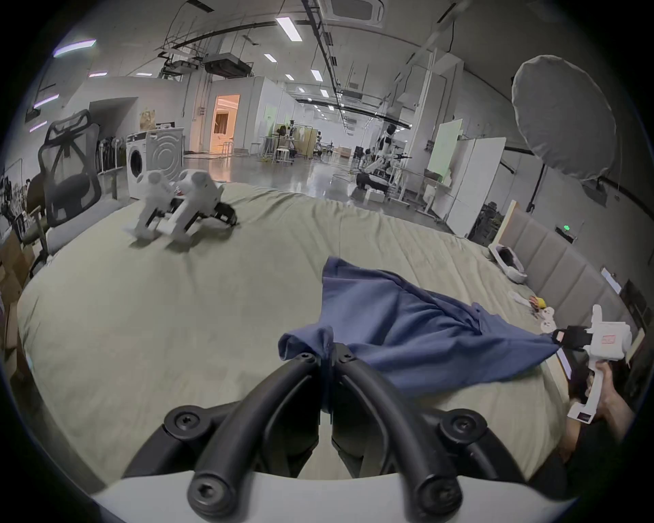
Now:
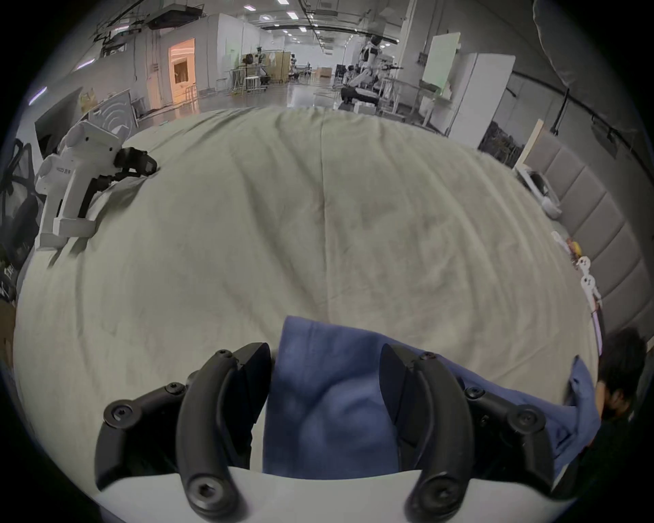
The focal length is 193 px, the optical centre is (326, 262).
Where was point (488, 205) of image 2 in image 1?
[439, 274]
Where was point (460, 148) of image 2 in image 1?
[436, 237]
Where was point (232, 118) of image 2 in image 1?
[282, 201]
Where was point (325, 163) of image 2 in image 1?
[341, 247]
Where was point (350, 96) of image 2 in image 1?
[363, 182]
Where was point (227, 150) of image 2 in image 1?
[287, 228]
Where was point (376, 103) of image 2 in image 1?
[386, 190]
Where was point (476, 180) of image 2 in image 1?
[436, 259]
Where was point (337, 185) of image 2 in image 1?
[346, 259]
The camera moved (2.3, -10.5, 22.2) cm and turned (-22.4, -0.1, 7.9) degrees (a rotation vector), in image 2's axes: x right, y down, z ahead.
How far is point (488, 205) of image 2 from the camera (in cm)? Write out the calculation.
Match in image 1: (439, 274)
Lens distortion: too large to triangulate
Depth: about 28.0 cm
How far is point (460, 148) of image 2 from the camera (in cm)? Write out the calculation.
Match in image 1: (436, 237)
Lens distortion: too large to triangulate
Depth: about 50.2 cm
